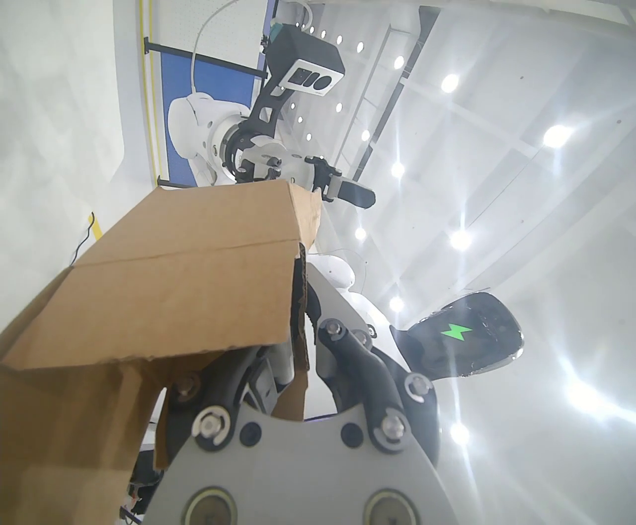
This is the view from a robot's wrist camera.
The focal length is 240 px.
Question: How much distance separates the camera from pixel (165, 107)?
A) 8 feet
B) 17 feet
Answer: A) 8 feet

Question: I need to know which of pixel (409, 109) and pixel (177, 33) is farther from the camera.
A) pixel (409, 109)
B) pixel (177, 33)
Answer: A) pixel (409, 109)

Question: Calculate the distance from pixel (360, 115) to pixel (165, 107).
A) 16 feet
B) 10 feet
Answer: A) 16 feet

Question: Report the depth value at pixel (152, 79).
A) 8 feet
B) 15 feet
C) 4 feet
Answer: A) 8 feet

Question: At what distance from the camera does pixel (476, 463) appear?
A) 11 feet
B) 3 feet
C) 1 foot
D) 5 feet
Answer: A) 11 feet

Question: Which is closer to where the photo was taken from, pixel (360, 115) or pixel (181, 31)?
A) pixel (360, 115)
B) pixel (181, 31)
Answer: B) pixel (181, 31)

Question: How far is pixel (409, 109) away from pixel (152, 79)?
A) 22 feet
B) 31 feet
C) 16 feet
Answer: C) 16 feet

